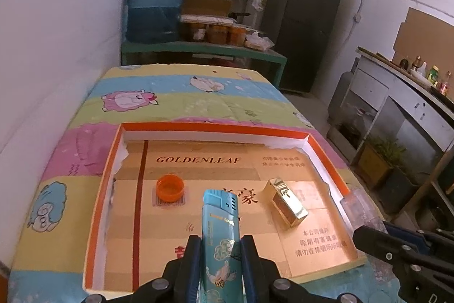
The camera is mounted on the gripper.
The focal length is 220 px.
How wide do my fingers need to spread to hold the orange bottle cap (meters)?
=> 0.031 meters.
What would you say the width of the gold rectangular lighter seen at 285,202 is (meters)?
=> 0.028 meters.
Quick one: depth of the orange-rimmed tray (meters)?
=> 0.302 meters.
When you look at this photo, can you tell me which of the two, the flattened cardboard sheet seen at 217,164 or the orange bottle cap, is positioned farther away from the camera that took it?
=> The flattened cardboard sheet.
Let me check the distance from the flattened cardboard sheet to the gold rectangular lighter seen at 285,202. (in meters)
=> 0.105 meters.
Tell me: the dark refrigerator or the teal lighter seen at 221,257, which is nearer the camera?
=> The teal lighter.
